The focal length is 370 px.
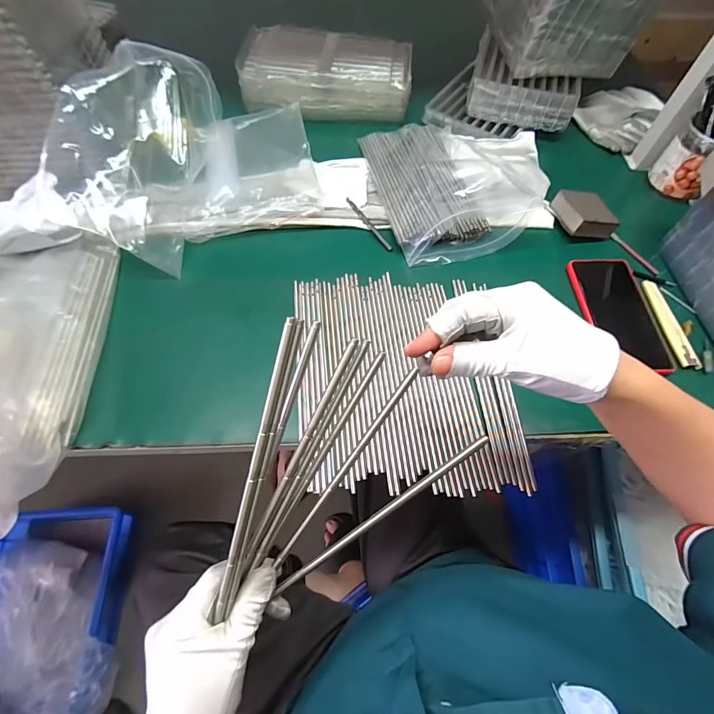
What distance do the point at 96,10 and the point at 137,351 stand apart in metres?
0.787

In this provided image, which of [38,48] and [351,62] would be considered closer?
[38,48]

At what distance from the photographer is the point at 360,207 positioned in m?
0.528

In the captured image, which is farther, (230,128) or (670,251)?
(230,128)

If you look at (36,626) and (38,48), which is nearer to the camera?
(38,48)

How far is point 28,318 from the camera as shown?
0.403 meters

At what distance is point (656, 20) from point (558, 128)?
134.4 cm

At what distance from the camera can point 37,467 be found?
1.058 feet

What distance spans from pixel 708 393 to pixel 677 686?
0.374 meters

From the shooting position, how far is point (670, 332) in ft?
1.441

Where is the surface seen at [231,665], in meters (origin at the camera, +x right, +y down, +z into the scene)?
(-0.076, 0.189, 0.225)

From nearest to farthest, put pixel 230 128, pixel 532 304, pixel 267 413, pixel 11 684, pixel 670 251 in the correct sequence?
pixel 267 413 → pixel 532 304 → pixel 670 251 → pixel 230 128 → pixel 11 684

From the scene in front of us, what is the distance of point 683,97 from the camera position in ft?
1.628

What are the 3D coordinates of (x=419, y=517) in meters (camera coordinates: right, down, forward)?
(0.084, 0.215, 0.494)

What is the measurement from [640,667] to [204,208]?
0.601 meters

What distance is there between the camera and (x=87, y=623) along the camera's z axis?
786 millimetres

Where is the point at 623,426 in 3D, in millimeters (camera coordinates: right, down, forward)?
(186, 49, 257)

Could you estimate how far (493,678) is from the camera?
20.5 centimetres

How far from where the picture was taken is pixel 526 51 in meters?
0.553

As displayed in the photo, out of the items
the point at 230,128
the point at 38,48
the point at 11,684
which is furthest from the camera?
the point at 11,684

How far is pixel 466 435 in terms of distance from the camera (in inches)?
15.35

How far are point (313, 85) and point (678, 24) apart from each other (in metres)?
1.545

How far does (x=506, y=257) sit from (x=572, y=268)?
91 millimetres
